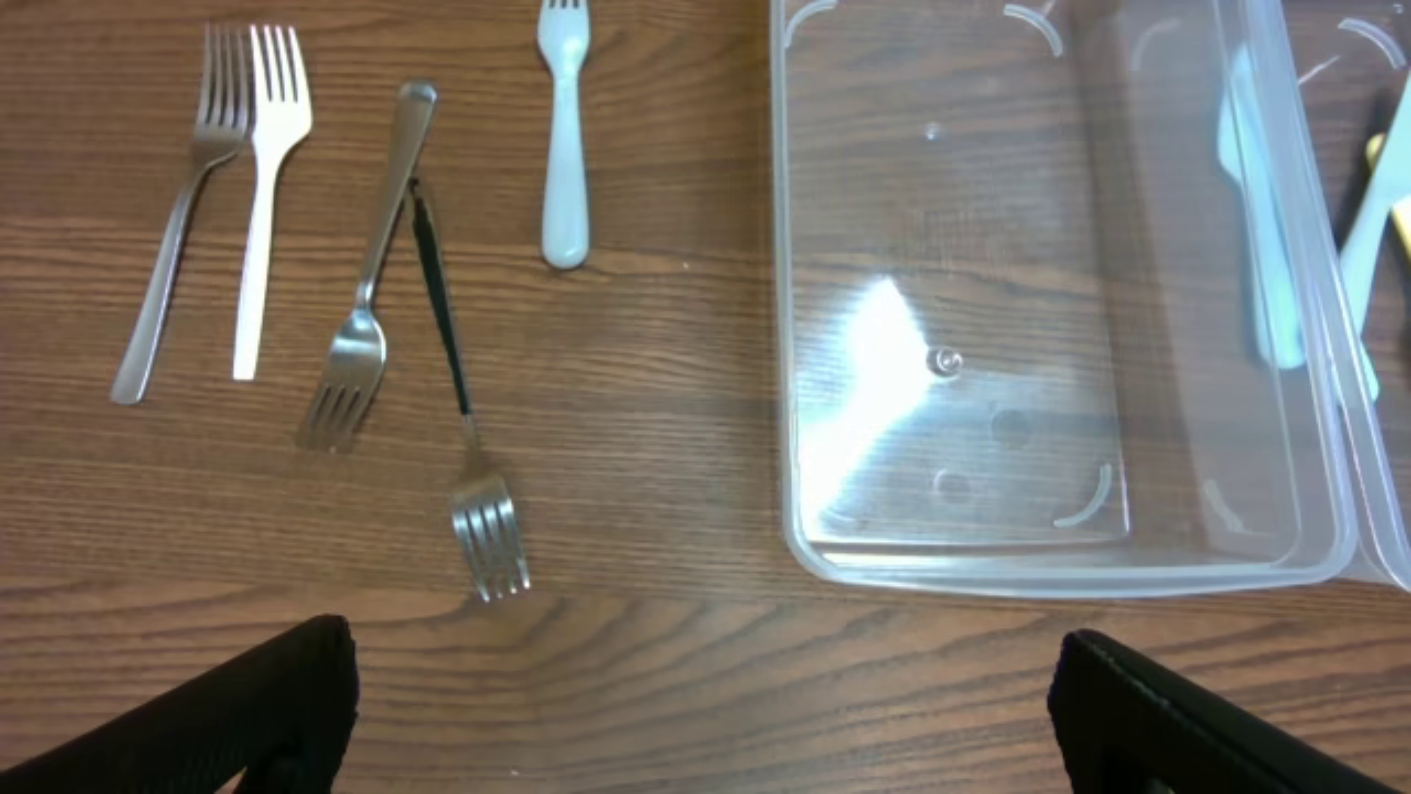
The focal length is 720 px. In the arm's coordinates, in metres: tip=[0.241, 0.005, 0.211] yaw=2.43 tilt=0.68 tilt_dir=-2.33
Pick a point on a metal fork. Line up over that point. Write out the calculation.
Metal fork: at (356, 365)
Going straight down, the gripper lands at: (681, 588)
Gap right in the picture: about -0.148 m
Gap up in the picture: about 0.095 m
Picture right, in the arm's axes = (cos(yaw), sin(yaw)) = (cos(2.43), sin(2.43)) = (-0.757, 0.653)
Picture up, in the arm's axes = (-sin(yaw), cos(yaw)) = (-0.653, -0.757)
Move = gap right * picture right + gap up * picture up = -0.148 * (-0.757, 0.653) + 0.095 * (-0.653, -0.757) = (0.050, -0.169) m
New position = tip + move = (0.241, 0.005) + (0.050, -0.169) = (0.291, -0.164) m
Length of the move = sqrt(0.050^2 + (-0.169)^2) = 0.176 m
Already lined up (within 0.02 m)? 0.176 >= 0.02, so no
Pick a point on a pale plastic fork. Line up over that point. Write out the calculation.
Pale plastic fork: at (565, 142)
Going straight down, the gripper lands at: (681, 588)
Gap right in the picture: about -0.060 m
Gap up in the picture: about 0.209 m
Picture right, in the arm's axes = (cos(yaw), sin(yaw)) = (cos(2.43), sin(2.43)) = (-0.757, 0.653)
Picture up, in the arm's axes = (-sin(yaw), cos(yaw)) = (-0.653, -0.757)
Move = gap right * picture right + gap up * picture up = -0.060 * (-0.757, 0.653) + 0.209 * (-0.653, -0.757) = (-0.091, -0.197) m
New position = tip + move = (0.241, 0.005) + (-0.091, -0.197) = (0.150, -0.192) m
Length of the move = sqrt((-0.091)^2 + (-0.197)^2) = 0.217 m
Already lined up (within 0.02 m)? 0.217 >= 0.02, so no
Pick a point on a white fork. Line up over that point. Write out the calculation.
White fork: at (281, 78)
Going straight down, the gripper lands at: (681, 588)
Gap right in the picture: about -0.202 m
Gap up in the picture: about 0.240 m
Picture right, in the arm's axes = (cos(yaw), sin(yaw)) = (cos(2.43), sin(2.43)) = (-0.757, 0.653)
Picture up, in the arm's axes = (-sin(yaw), cos(yaw)) = (-0.653, -0.757)
Move = gap right * picture right + gap up * picture up = -0.202 * (-0.757, 0.653) + 0.240 * (-0.653, -0.757) = (-0.004, -0.314) m
New position = tip + move = (0.241, 0.005) + (-0.004, -0.314) = (0.237, -0.309) m
Length of the move = sqrt((-0.004)^2 + (-0.314)^2) = 0.314 m
Already lined up (within 0.02 m)? 0.314 >= 0.02, so no
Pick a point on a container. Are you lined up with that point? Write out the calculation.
Container: at (1081, 422)
Going straight down, the gripper lands at: (681, 588)
Gap right in the picture: about 0.185 m
Gap up in the picture: about 0.076 m
Picture right, in the arm's axes = (cos(yaw), sin(yaw)) = (cos(2.43), sin(2.43)) = (-0.757, 0.653)
Picture up, in the arm's axes = (-sin(yaw), cos(yaw)) = (-0.653, -0.757)
Move = gap right * picture right + gap up * picture up = 0.185 * (-0.757, 0.653) + 0.076 * (-0.653, -0.757) = (-0.190, 0.063) m
New position = tip + move = (0.241, 0.005) + (-0.190, 0.063) = (0.051, 0.068) m
Length of the move = sqrt((-0.190)^2 + 0.063^2) = 0.200 m
Lined up (within 0.02 m)? 0.200 >= 0.02, so no
